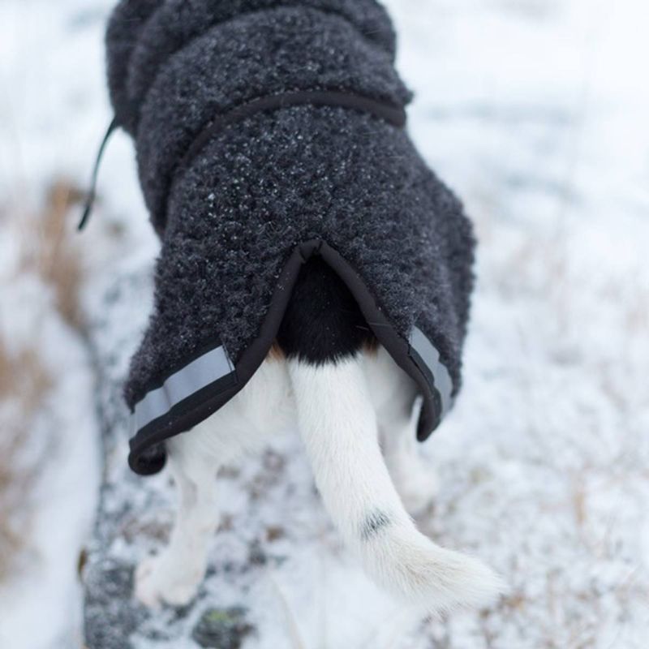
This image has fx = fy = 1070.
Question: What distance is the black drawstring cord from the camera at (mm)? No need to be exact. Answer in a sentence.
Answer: Measured from the camera, the black drawstring cord is 902 millimetres away.

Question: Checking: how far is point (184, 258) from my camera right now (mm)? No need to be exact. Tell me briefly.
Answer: Point (184, 258) lies at roughly 662 millimetres from the camera.

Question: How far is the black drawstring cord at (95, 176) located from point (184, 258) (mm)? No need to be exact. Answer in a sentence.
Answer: The distance from the black drawstring cord at (95, 176) to point (184, 258) is 275 millimetres.

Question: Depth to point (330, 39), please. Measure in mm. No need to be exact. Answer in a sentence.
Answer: The distance between the camera and point (330, 39) comes out to 734 millimetres.

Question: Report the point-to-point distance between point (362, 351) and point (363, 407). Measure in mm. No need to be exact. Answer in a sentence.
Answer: Point (363, 407) lies at a distance from point (362, 351) of about 36 millimetres.

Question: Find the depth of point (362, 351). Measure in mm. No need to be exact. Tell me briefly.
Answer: The picture puts point (362, 351) at a depth of 670 millimetres.

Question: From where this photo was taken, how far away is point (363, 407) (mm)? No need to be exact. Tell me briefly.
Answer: From the lens, point (363, 407) is about 659 millimetres away.

